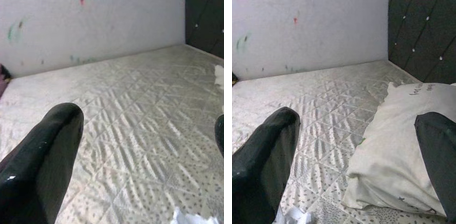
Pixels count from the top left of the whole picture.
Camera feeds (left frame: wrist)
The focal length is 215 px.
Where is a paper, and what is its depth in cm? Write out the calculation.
Location: (194, 223)
Edge pixels: (172, 219), (218, 219)
Size in pixels = 218 - 172 = 46 px
Real size ~ 9.3 cm
Distance from the camera = focal length * real size / size in pixels = 215 * 9.3 / 46 = 43.5 cm
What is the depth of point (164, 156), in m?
0.619
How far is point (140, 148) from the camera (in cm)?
65.5
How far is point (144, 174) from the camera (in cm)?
56.6
